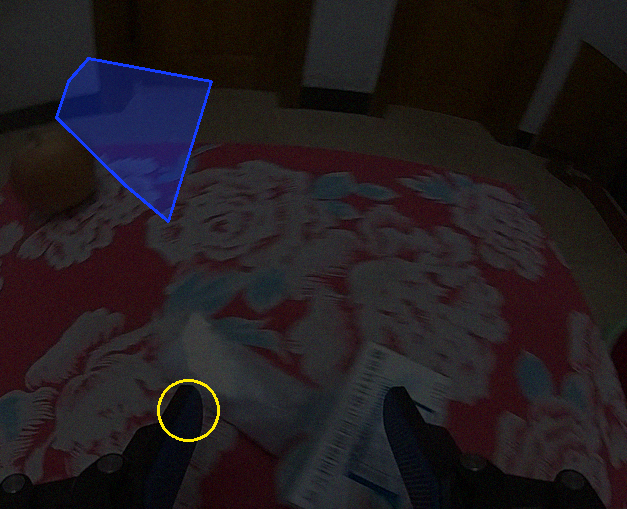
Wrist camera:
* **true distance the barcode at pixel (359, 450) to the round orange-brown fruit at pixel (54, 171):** 25 cm
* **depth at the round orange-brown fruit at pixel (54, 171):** 20 cm
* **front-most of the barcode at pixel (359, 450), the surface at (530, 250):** The barcode at pixel (359, 450)
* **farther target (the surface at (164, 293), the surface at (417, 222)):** The surface at (417, 222)
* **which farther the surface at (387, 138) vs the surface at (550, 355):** The surface at (387, 138)
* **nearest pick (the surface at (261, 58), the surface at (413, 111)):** The surface at (261, 58)
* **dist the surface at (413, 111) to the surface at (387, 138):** 49 cm
